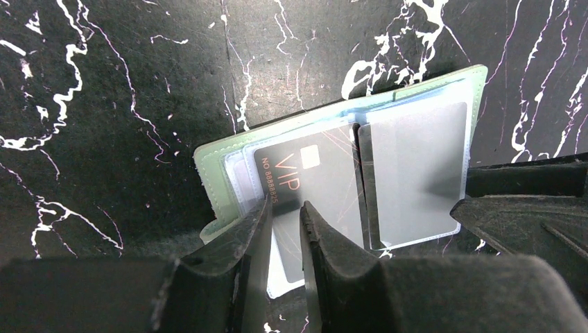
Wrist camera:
- Is the dark VIP card at pixel (307, 166) rightward of where the gripper currently is? Answer yes or no.
- yes
- Robot self-check: advance 34 mm in gripper direction; still short of the dark VIP card at pixel (307, 166)? Answer yes or no.
- no
